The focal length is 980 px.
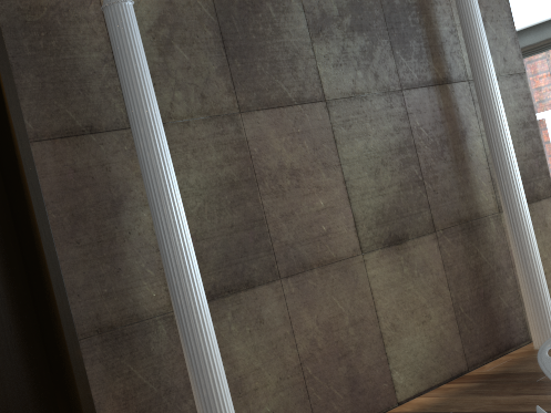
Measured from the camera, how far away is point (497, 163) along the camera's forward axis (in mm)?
6954

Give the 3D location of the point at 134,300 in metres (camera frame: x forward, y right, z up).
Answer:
(5.11, -0.73, -0.49)

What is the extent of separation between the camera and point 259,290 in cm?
565

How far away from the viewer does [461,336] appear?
22.1 ft

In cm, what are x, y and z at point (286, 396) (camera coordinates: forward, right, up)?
(566, 6, -110)

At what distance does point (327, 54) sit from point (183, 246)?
1.96 m

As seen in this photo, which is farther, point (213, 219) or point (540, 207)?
point (540, 207)

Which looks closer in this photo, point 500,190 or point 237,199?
point 237,199

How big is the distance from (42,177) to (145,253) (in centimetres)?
68

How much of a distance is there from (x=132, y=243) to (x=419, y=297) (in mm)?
2230

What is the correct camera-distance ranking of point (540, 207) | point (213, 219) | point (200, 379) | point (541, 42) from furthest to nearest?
point (541, 42)
point (540, 207)
point (213, 219)
point (200, 379)

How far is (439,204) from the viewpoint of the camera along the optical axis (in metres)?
6.81

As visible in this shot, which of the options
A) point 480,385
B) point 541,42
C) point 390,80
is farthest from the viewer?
point 541,42

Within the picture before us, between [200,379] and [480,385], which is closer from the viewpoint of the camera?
[200,379]

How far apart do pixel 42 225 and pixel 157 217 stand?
564 millimetres

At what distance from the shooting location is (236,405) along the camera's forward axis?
17.8 ft

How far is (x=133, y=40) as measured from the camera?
5001 millimetres

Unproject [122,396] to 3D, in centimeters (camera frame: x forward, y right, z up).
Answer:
(497, -77, -96)

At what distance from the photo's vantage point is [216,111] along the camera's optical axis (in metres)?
5.66

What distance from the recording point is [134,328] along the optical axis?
508 centimetres

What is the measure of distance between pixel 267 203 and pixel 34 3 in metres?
1.73

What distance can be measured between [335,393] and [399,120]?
1949 millimetres

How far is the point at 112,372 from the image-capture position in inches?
195
